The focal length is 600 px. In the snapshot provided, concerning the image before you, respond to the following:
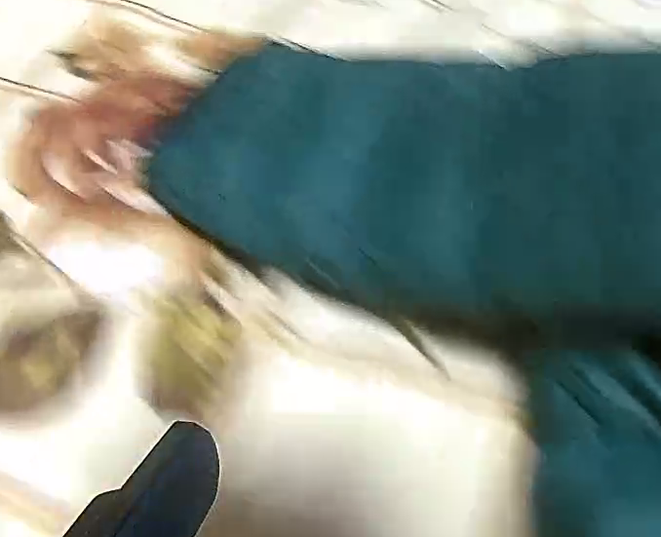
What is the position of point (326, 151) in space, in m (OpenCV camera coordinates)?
(-0.003, -0.048, 0.248)

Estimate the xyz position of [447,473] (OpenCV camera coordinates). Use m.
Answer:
(0.039, 0.072, 0.201)

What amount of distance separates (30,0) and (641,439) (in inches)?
17.73

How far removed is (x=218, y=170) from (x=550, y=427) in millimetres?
167

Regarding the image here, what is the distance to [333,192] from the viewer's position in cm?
23.7

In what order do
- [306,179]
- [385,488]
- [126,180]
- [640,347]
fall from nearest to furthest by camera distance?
[640,347], [385,488], [306,179], [126,180]

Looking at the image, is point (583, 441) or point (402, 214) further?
point (402, 214)

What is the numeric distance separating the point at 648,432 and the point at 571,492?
0.114 ft

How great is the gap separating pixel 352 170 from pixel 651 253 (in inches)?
4.86

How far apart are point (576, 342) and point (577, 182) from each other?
0.176 feet

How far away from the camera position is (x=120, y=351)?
0.727 feet

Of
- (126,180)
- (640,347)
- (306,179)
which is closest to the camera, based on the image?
(640,347)

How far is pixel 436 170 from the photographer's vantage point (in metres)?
0.221

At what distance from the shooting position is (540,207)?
18.8cm

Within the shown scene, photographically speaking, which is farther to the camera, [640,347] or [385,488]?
[385,488]

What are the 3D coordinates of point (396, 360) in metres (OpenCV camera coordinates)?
(0.025, 0.035, 0.228)

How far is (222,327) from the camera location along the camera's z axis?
231mm

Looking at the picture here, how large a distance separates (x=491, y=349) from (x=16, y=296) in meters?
0.202

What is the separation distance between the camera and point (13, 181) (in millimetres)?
271

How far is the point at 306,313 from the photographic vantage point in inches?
9.39

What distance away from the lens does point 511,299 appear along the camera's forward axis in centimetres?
18.7

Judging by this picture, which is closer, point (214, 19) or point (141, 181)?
point (141, 181)

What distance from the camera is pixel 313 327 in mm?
235
